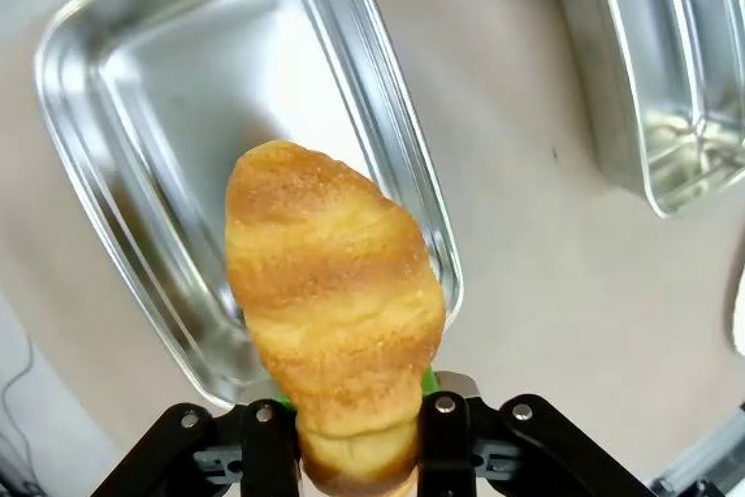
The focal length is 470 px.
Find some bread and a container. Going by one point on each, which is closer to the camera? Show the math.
Bread: at (338, 292), depth: about 9.8 cm
Container: at (177, 67), depth: about 20.0 cm
Depths: 9.8 < 20.0
Answer: bread
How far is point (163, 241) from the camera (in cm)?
22.0
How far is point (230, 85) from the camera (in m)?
0.208
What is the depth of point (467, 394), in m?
0.114
